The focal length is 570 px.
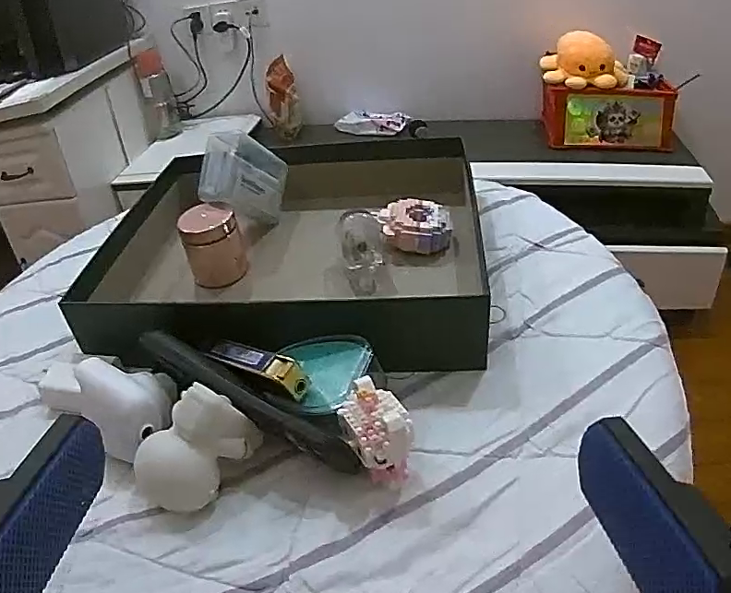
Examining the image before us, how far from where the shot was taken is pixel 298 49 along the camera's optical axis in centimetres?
145.3

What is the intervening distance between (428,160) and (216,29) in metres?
1.179

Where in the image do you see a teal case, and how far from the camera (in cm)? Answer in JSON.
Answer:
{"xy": [335, 373], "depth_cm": 30.8}

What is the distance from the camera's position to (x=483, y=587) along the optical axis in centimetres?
22.8

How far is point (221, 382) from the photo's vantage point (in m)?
0.291

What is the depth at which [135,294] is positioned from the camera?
437 mm

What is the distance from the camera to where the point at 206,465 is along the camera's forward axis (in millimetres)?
272

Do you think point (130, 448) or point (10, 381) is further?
point (10, 381)

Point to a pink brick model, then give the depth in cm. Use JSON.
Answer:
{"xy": [423, 225], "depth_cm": 42.8}

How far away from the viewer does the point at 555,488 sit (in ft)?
0.872

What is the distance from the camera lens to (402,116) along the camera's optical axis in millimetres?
1480

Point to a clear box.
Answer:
(243, 176)

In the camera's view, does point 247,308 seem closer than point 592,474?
No

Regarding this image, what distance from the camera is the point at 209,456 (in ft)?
0.902

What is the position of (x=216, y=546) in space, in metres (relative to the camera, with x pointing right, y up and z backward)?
(-0.072, -0.125, -0.257)

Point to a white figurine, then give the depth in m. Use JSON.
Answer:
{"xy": [192, 446], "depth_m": 0.272}

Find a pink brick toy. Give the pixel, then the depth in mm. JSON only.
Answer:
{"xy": [381, 428], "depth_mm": 256}

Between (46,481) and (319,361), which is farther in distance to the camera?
(319,361)

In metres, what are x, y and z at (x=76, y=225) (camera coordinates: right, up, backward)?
(-0.706, 0.167, -1.258)

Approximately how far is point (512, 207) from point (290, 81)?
3.778 ft

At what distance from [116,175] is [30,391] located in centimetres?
116.5

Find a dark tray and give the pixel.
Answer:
[275, 340]

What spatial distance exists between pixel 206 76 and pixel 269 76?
0.266 m
